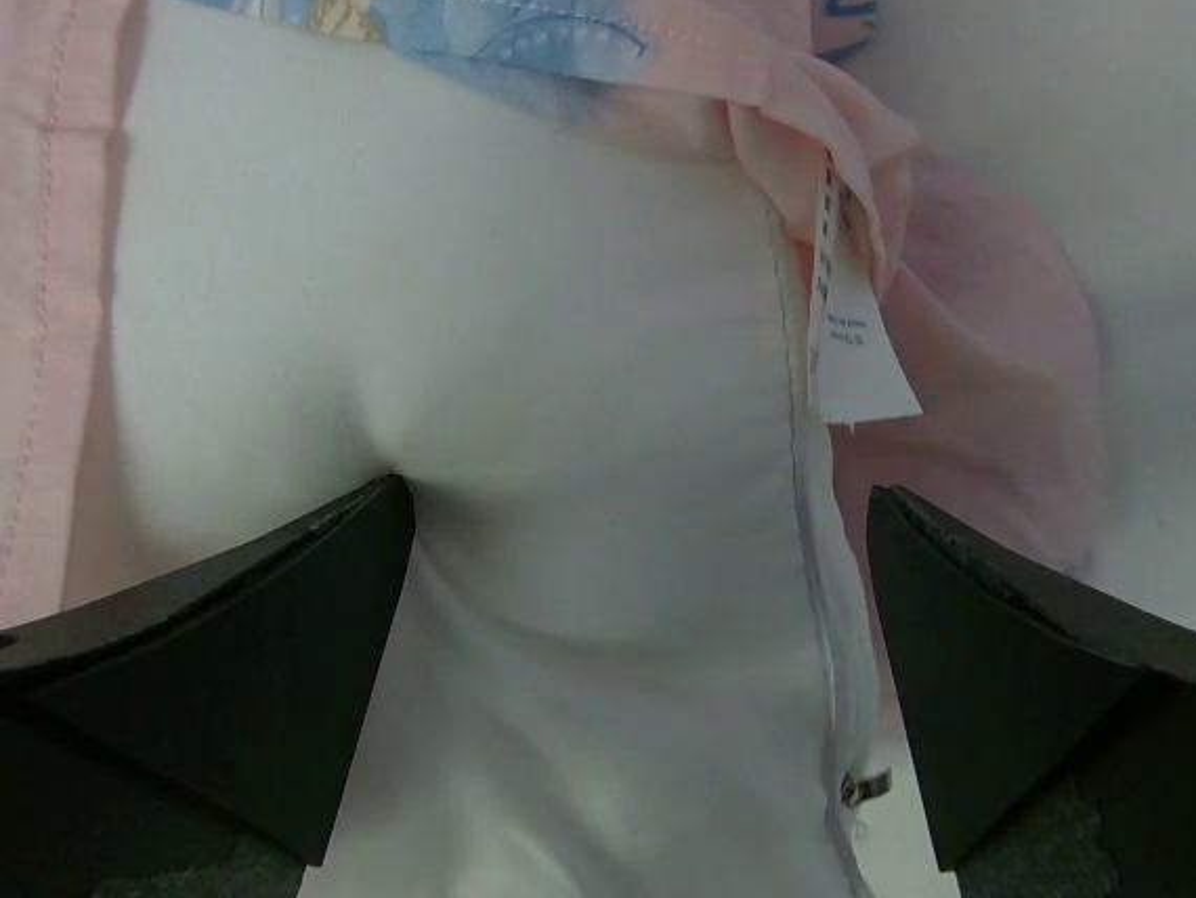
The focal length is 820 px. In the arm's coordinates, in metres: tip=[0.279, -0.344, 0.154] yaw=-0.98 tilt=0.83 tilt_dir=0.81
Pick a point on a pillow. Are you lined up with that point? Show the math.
Pillow: pixel (527, 311)
Spot straight below the gripper: (635, 497)
Gap right in the image ≈ -0.017 m
Gap up in the image ≈ 0.033 m
Image right, in the arm's axes = (cos(yaw), sin(yaw)) = (cos(-0.98), sin(-0.98)) = (0.557, -0.830)
Image up, in the arm's axes = (-sin(yaw), cos(yaw)) = (0.830, 0.557)
Move = gap right * image right + gap up * image up = -0.017 * (0.557, -0.830) + 0.033 * (0.830, 0.557) = (0.018, 0.032) m
Target = tip + move = (0.279, -0.344) + (0.018, 0.032) = (0.297, -0.312) m
Distance to move = sqrt(0.018^2 + 0.032^2) = 0.037 m
Lined up (within 0.02 m)? 0.037 >= 0.02, so no
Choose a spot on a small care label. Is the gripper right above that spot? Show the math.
Small care label: pixel (850, 332)
Spot straight below the gripper: (635, 497)
Gap right in the image ≈ 0.037 m
Gap up in the image ≈ 0.030 m
Image right, in the arm's axes = (cos(yaw), sin(yaw)) = (cos(-0.98), sin(-0.98)) = (0.557, -0.830)
Image up, in the arm's axes = (-sin(yaw), cos(yaw)) = (0.830, 0.557)
Move = gap right * image right + gap up * image up = 0.037 * (0.557, -0.830) + 0.030 * (0.830, 0.557) = (0.046, -0.014) m
Target = tip + move = (0.279, -0.344) + (0.046, -0.014) = (0.325, -0.358) m
Distance to move = sqrt(0.046^2 + (-0.014)^2) = 0.048 m
Lined up (within 0.02 m)? 0.048 >= 0.02, so no
